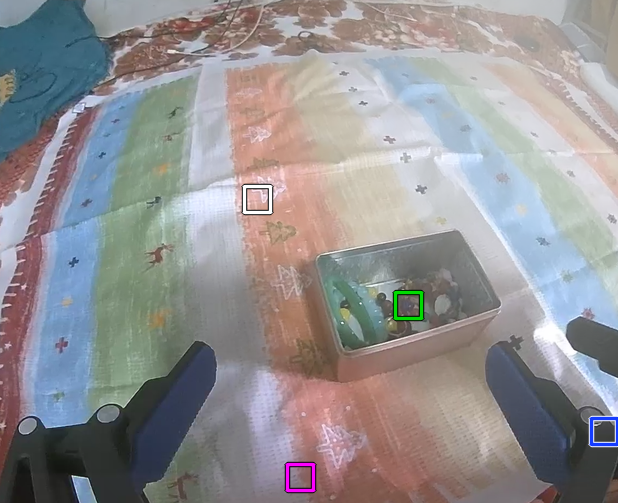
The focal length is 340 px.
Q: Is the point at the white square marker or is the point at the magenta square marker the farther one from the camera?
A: the point at the white square marker
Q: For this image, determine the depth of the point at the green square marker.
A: approx. 0.308 m
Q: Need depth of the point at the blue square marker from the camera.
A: approx. 0.046 m
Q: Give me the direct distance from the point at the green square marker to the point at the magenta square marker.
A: approx. 0.186 m
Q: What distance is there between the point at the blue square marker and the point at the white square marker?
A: approx. 0.395 m
